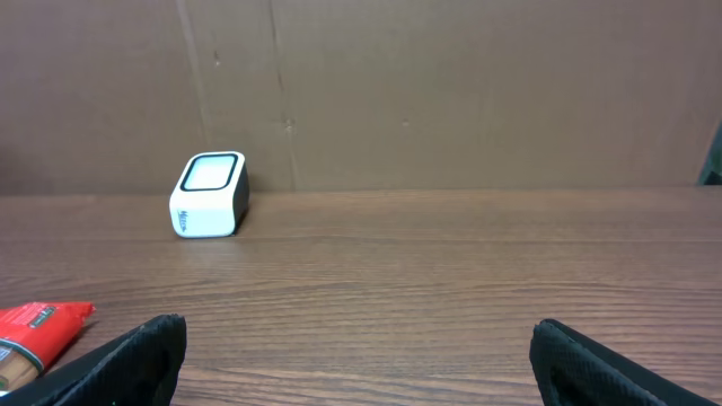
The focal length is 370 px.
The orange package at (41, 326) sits 37.0 centimetres from the gripper's fingertips.
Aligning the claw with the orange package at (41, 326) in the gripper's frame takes 28.3 centimetres to the left and 16.4 centimetres down.
